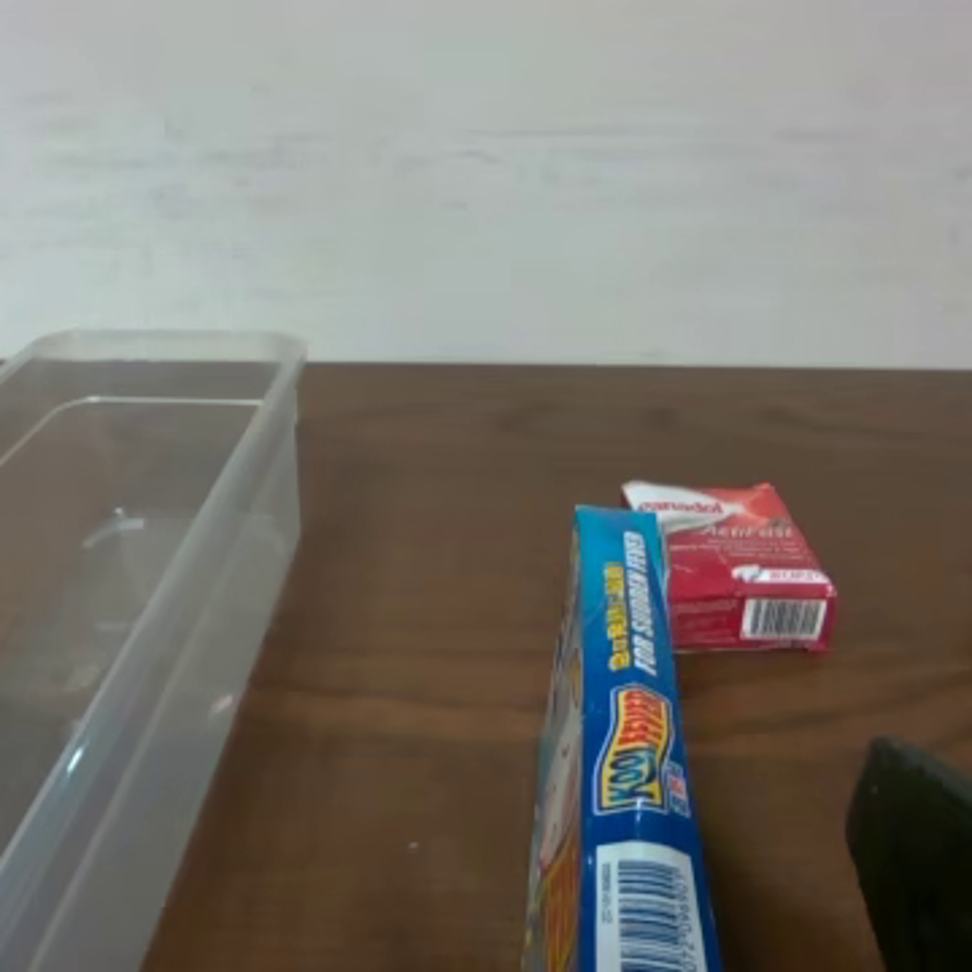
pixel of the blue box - 625,757
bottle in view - N
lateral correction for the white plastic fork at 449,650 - not in view
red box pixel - 730,565
